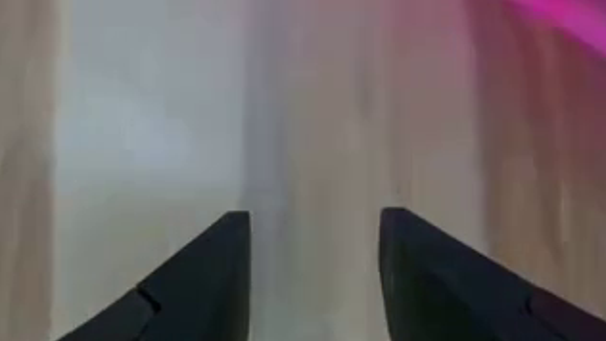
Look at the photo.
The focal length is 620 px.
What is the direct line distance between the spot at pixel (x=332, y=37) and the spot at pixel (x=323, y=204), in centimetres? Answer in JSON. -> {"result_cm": 3.7}
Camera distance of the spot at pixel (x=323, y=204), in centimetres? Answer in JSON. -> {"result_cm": 14.1}
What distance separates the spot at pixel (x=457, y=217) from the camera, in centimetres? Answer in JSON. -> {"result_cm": 14.1}
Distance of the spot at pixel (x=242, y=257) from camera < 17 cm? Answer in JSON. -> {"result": true}
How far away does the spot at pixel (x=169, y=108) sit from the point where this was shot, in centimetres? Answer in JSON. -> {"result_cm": 13.9}
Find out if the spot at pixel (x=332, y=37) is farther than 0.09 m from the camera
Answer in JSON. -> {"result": true}
